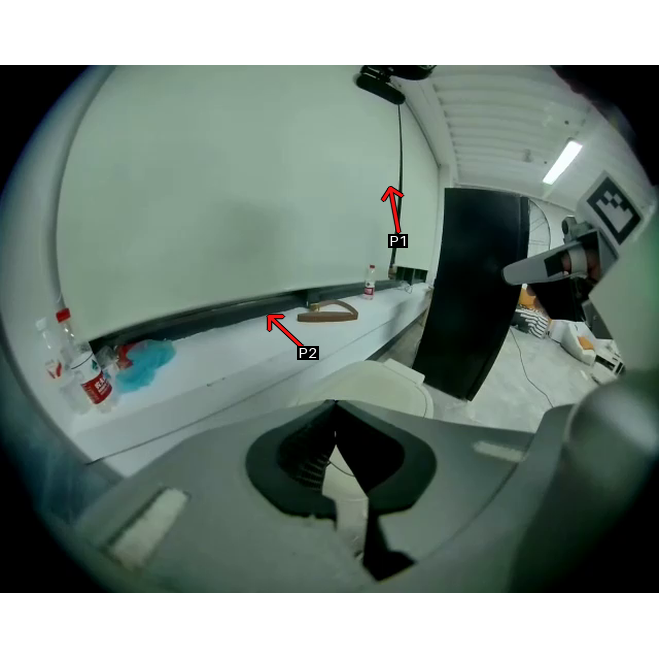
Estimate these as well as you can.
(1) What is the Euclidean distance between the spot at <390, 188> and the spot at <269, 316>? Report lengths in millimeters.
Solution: Around 1223 mm, point to point.
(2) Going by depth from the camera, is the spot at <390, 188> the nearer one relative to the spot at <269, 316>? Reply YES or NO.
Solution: NO
